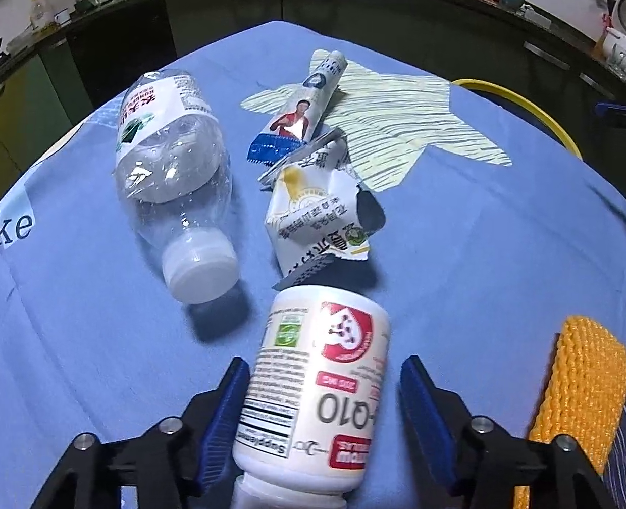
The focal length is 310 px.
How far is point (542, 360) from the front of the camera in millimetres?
131

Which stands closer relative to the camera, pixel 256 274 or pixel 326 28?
pixel 256 274

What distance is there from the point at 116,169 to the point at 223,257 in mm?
92

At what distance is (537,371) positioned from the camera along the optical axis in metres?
0.127

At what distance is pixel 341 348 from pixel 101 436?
12.9 centimetres

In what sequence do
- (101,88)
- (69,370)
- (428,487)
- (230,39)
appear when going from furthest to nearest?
(101,88) → (230,39) → (69,370) → (428,487)

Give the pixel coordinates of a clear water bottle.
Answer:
(170,168)

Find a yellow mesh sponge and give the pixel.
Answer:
(572, 395)

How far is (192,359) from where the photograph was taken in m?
0.132

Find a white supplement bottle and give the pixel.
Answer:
(312, 400)

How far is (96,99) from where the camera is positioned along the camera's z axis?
3.531 ft

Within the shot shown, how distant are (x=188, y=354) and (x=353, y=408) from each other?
0.282ft

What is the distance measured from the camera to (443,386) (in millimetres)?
126

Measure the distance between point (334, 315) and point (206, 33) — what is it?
42.01 inches

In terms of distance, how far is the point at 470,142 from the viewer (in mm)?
227

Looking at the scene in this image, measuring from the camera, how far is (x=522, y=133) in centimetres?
24.9

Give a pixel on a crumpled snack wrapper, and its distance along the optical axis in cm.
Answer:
(319, 218), 13.2 cm

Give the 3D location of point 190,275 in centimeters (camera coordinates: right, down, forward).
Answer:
(-4.8, 0.8, 11.4)

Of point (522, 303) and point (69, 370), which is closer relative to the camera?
point (69, 370)

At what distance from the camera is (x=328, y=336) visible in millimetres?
93

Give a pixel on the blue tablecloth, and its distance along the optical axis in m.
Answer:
(72, 340), 0.133 m

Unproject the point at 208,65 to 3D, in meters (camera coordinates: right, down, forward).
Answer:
(-0.109, -0.201, 0.270)

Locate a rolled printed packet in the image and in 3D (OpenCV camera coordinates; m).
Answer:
(307, 107), at (-0.005, -0.103, 0.201)
